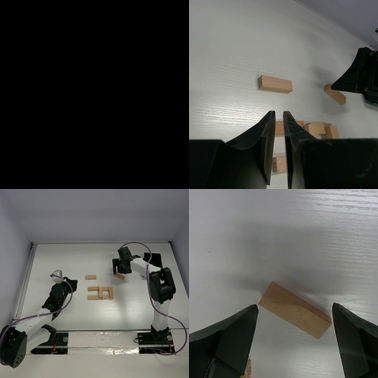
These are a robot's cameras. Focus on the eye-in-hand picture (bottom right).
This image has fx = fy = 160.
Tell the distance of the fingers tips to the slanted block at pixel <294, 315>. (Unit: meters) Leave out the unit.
0.017
